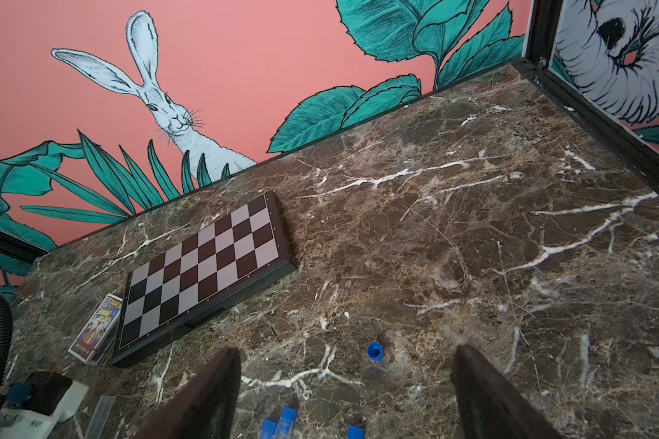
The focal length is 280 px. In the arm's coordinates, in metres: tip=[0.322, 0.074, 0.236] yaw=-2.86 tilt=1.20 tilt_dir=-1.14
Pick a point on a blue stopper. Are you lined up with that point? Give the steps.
Blue stopper: pixel (375, 350)
Spot straight below the gripper: (427, 419)
Error right in the image ≈ -0.043 m
Error up in the image ≈ 0.055 m
Image right, in the arm's axes = (cos(yaw), sin(yaw)) = (cos(-2.86), sin(-2.86)) = (-0.961, -0.278)
Image up, in the arm's axes = (-sin(yaw), cos(yaw)) = (0.278, -0.961)
Move = error right * image right + error up * image up = -0.043 * (-0.961, -0.278) + 0.055 * (0.278, -0.961) = (0.057, -0.041) m
Goal = tip + move = (0.322, 0.074) + (0.057, -0.041) = (0.379, 0.033) m
Length of the move = sqrt(0.057^2 + (-0.041)^2) = 0.070 m
Lined up (within 0.02 m)? 0.070 >= 0.02, so no
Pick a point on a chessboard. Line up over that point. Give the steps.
Chessboard: pixel (235, 258)
Spot straight below the gripper: (427, 419)
Error right in the image ≈ -0.239 m
Error up in the image ≈ 0.177 m
Image right, in the arm's axes = (cos(yaw), sin(yaw)) = (cos(-2.86), sin(-2.86)) = (-0.961, -0.278)
Image up, in the arm's axes = (-sin(yaw), cos(yaw)) = (0.278, -0.961)
Move = error right * image right + error up * image up = -0.239 * (-0.961, -0.278) + 0.177 * (0.278, -0.961) = (0.279, -0.104) m
Goal = tip + move = (0.322, 0.074) + (0.279, -0.104) = (0.601, -0.030) m
Length of the move = sqrt(0.279^2 + (-0.104)^2) = 0.298 m
Lined up to begin with (within 0.02 m)? 0.298 >= 0.02, so no
